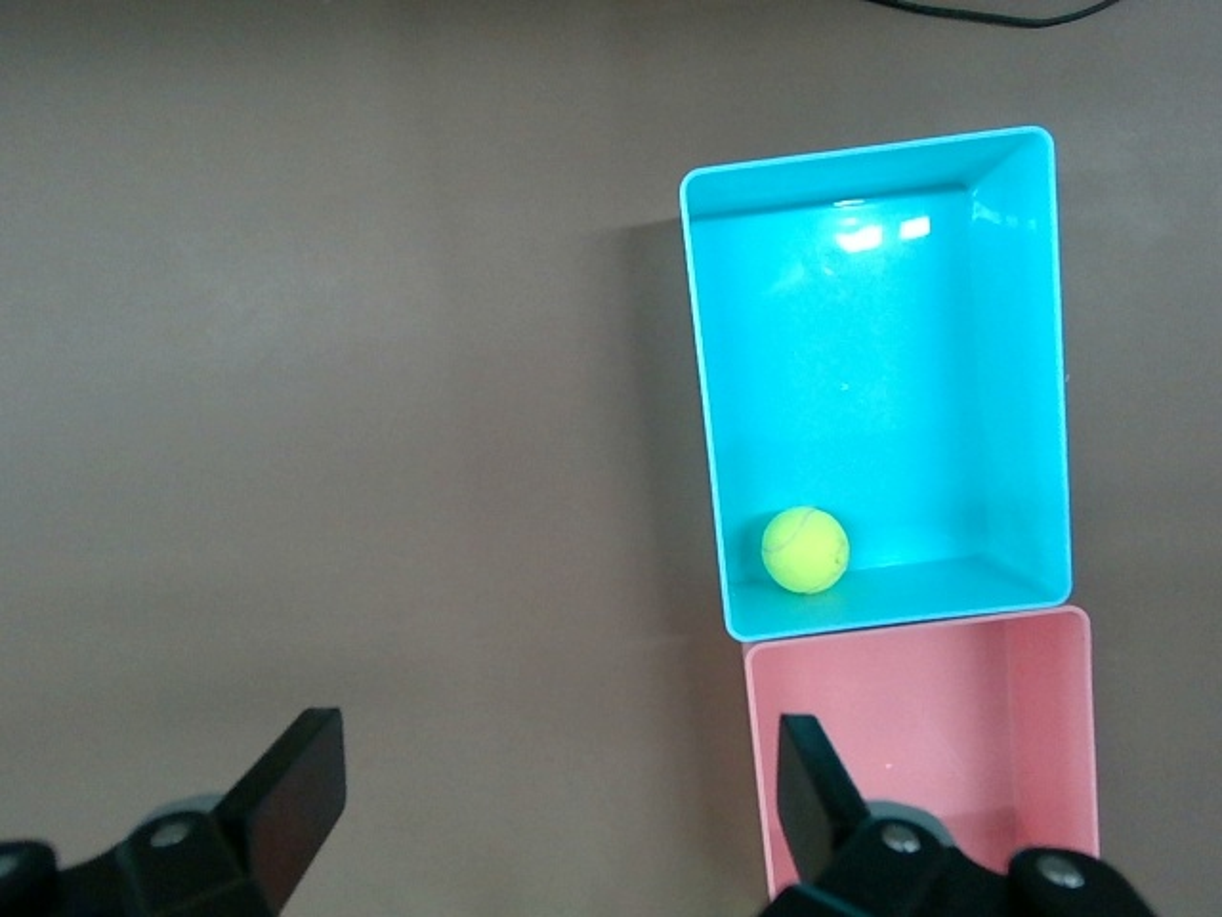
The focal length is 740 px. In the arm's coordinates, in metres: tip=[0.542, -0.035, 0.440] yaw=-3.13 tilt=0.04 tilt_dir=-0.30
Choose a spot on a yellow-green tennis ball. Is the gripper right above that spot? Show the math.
Yellow-green tennis ball: pixel (804, 553)
Going straight down, the gripper lands at: (617, 478)
Gap right in the image: about 0.142 m
Gap up in the image: about -0.055 m
Image right, in the arm's axes = (cos(yaw), sin(yaw)) = (cos(-3.13), sin(-3.13)) = (-1.000, -0.012)
Image up, in the arm's axes = (-sin(yaw), cos(yaw)) = (0.012, -1.000)
Move = gap right * image right + gap up * image up = 0.142 * (-1.000, -0.012) + (-0.055) * (0.012, -1.000) = (-0.143, 0.053) m
Goal = tip + move = (0.542, -0.035) + (-0.143, 0.053) = (0.399, 0.018) m
Distance to move = sqrt((-0.143)^2 + 0.053^2) = 0.153 m
Lined up (within 0.02 m)? 0.153 >= 0.02, so no
